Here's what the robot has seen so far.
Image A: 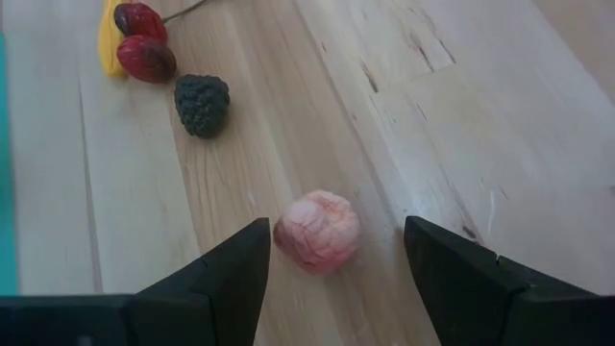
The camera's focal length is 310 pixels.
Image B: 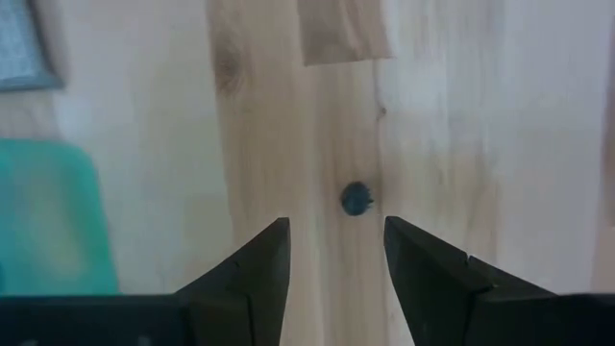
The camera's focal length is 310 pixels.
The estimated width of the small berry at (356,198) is 1.5 centimetres.
